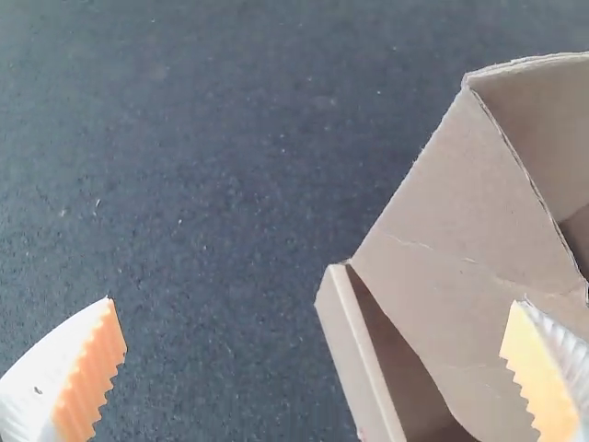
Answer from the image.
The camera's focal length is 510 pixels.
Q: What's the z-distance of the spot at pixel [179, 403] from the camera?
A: Looks like 25.0 cm.
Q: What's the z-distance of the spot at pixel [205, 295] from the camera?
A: Looks like 27.2 cm.
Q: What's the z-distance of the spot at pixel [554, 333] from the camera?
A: Looks like 10.7 cm.
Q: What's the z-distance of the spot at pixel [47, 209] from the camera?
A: Looks like 28.0 cm.
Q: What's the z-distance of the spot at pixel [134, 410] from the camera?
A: Looks like 24.6 cm.
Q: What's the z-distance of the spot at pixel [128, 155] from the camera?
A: Looks like 29.7 cm.
